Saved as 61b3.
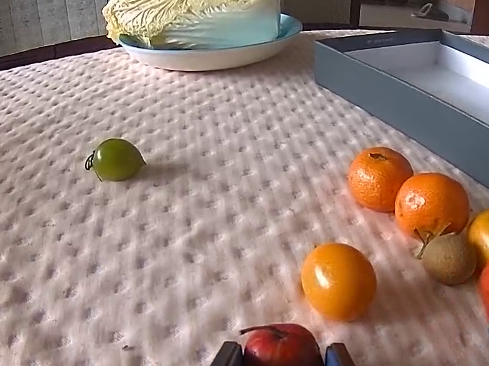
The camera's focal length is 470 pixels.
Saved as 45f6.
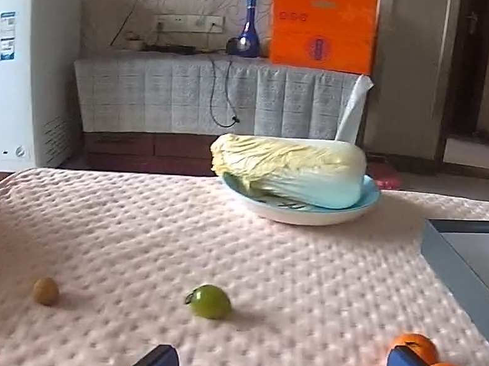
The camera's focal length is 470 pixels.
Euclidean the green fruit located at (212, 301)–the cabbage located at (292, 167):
9.5 in
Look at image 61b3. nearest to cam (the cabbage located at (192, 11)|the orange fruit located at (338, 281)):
The orange fruit
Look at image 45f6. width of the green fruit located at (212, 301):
1.2 in
